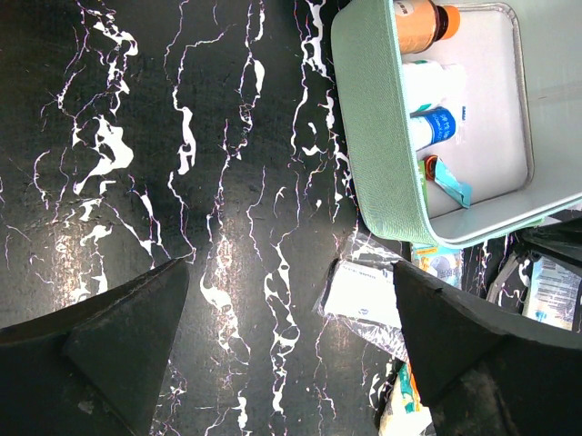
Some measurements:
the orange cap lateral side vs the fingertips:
right
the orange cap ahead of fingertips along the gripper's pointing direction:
261 mm
